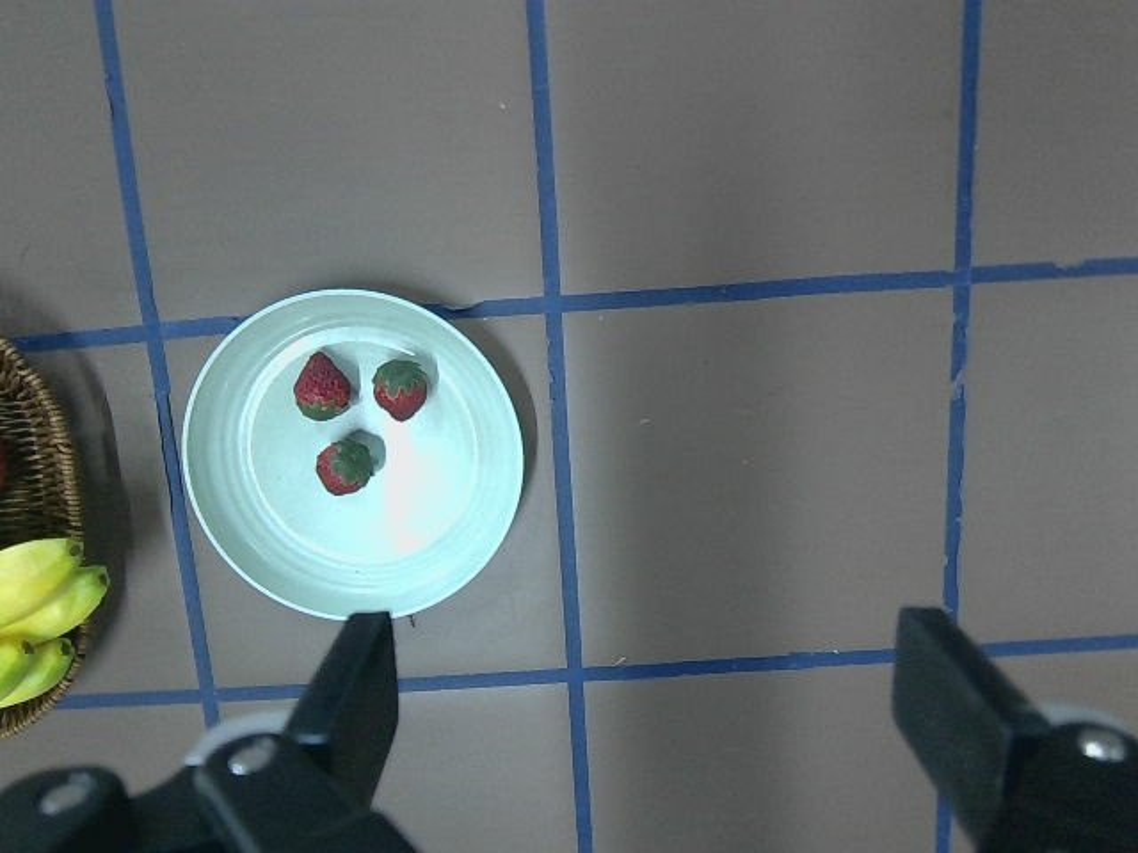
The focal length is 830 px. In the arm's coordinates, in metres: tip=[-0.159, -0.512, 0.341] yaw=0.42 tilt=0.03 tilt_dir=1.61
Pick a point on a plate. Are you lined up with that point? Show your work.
Plate: at (397, 546)
Going straight down, the gripper lands at: (608, 388)
Offset right in the image ≈ -0.131 m
Offset up in the image ≈ -0.096 m
Image right, in the arm's axes = (cos(yaw), sin(yaw)) = (cos(0.42), sin(0.42)) = (0.913, 0.408)
Image up, in the arm's axes = (-sin(yaw), cos(yaw)) = (-0.408, 0.913)
Move = offset right · image right + offset up · image up = -0.131 · (0.913, 0.408) + (-0.096) · (-0.408, 0.913) = (-0.080, -0.141) m
Goal = tip + move = (-0.159, -0.512) + (-0.080, -0.141) = (-0.239, -0.653) m
Length of the move = √((-0.080)² + (-0.141)²) = 0.162 m
Lined up (within 0.02 m)? 0.162 ≥ 0.02, so no
